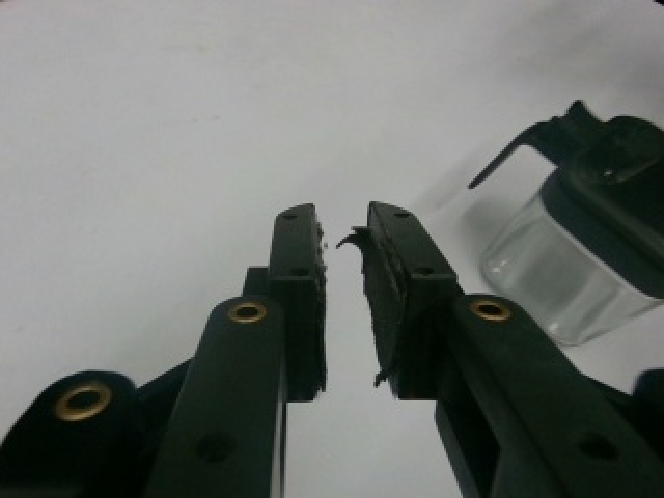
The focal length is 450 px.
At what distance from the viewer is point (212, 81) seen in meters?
0.308

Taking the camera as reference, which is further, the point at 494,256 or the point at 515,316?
the point at 494,256

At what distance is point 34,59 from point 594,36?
0.466 meters

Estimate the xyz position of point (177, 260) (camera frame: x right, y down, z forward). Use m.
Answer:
(-0.082, 0.006, 0.233)

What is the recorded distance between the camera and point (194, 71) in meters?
0.310

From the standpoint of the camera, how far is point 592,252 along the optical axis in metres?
0.207

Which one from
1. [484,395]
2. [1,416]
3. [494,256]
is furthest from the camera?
[494,256]

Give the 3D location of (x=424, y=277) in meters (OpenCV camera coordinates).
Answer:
(0.016, 0.005, 0.081)

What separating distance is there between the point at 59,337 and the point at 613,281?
0.253 metres

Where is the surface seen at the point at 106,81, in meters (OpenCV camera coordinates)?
(-0.150, -0.111, 0.290)

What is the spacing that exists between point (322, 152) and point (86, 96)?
0.157 metres

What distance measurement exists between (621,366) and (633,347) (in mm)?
17

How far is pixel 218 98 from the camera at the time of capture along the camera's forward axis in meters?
0.301

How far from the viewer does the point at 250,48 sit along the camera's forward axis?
334 millimetres

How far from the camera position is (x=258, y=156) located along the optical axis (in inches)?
11.06

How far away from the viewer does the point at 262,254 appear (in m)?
0.245

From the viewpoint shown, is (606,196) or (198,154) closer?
(606,196)

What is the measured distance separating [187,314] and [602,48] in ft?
1.408

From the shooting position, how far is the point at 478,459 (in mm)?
68

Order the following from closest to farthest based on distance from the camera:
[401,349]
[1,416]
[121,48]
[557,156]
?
[401,349] → [1,416] → [557,156] → [121,48]

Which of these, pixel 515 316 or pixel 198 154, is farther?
pixel 198 154

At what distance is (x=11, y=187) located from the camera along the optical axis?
0.770 ft

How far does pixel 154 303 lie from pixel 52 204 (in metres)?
0.083
